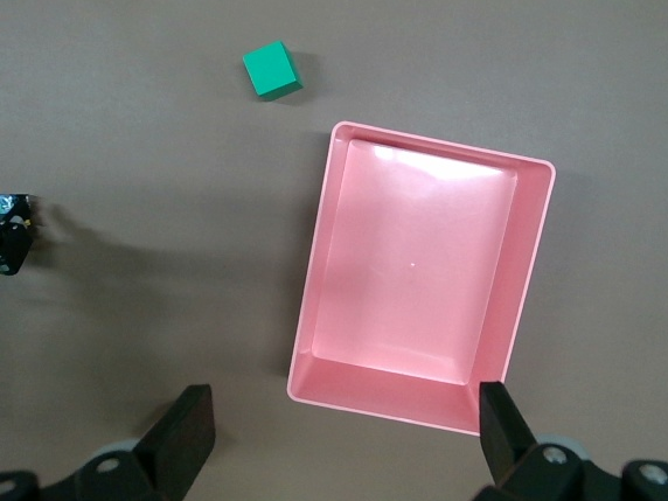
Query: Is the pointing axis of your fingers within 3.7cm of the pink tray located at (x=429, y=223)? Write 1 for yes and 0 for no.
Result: 0
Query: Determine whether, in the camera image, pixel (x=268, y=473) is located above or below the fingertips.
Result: Below.
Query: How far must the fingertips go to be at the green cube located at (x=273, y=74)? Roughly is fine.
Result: Around 44cm.
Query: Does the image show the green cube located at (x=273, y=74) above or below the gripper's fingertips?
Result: Above.
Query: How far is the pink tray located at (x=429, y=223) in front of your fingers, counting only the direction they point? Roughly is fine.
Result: Around 42cm.
